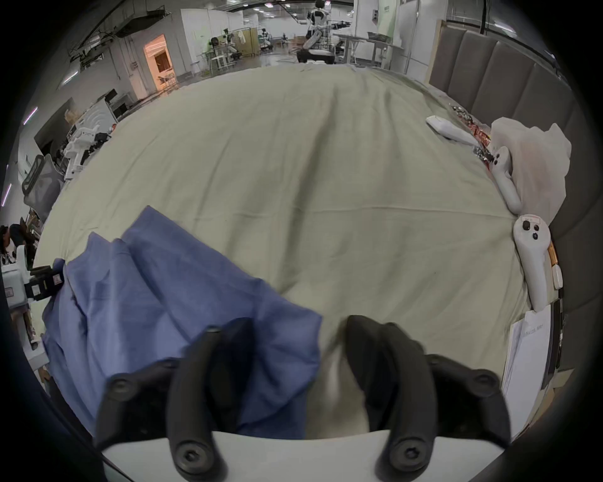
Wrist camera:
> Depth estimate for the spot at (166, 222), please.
I'd say 13.5 cm.
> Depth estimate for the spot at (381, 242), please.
I'd say 12.4 cm.
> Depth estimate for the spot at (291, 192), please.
I'd say 14.5 cm.
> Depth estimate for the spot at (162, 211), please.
I'd say 14.3 cm.
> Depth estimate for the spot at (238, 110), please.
I'd say 23.5 cm.
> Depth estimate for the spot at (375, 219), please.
I'd say 13.2 cm.
